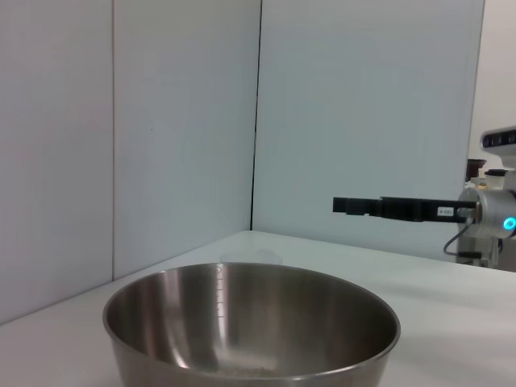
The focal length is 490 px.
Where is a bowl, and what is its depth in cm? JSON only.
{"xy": [218, 324], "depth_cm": 47.4}
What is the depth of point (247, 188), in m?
1.028
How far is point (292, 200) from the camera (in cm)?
102.5
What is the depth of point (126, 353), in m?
0.318
